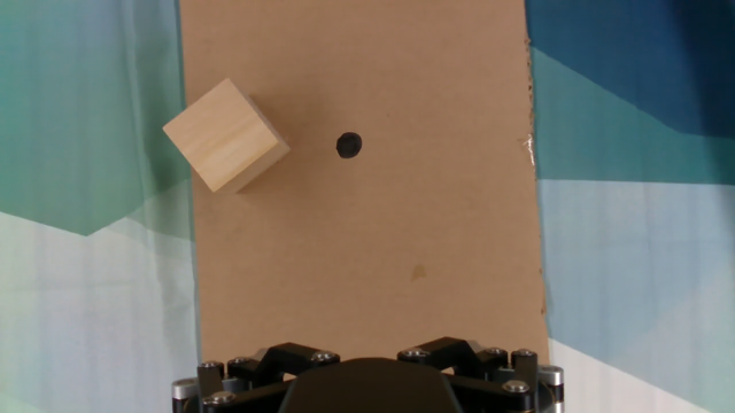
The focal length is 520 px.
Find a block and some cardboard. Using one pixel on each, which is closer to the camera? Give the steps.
Block: at (225, 134), depth: about 37.1 cm
Cardboard: at (368, 252), depth: about 42.9 cm
Comparison: 37.1 < 42.9
Closer to the camera: block
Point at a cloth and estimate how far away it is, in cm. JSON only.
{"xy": [80, 115], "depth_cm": 43.1}
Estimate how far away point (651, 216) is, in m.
0.440
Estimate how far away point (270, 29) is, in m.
0.427
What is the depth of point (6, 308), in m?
0.436
